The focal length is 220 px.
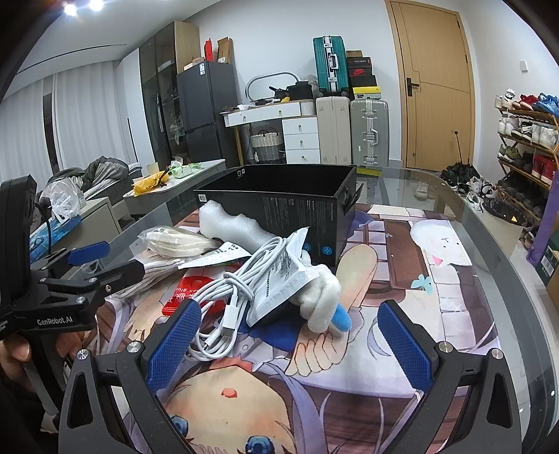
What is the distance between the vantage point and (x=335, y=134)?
5.703ft

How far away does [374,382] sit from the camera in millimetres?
110

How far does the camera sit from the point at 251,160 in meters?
2.384

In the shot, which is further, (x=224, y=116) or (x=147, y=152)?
(x=147, y=152)

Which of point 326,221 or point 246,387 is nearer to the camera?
point 246,387

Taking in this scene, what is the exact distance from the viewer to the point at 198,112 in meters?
1.924

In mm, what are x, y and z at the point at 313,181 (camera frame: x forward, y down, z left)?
(295, -86, -33)

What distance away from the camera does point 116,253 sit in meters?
0.331

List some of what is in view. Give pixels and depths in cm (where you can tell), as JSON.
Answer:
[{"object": "coiled white cable", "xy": [237, 293]}, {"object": "open black box", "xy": [279, 205], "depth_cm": 20.5}, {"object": "anime-print mat", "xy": [401, 279], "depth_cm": 18.5}, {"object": "round glass table", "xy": [478, 240]}]

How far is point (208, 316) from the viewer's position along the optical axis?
0.534 feet

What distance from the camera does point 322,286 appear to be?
13.4 cm

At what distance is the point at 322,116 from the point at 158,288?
1.931 m

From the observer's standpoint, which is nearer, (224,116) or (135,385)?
(135,385)

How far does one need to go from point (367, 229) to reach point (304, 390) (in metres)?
0.211

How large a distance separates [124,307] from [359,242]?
28.5 centimetres

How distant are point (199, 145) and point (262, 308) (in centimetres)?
255.8

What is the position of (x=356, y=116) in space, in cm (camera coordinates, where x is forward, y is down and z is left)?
(157.1, -109.5, -57.5)

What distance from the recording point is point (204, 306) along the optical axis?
0.480ft
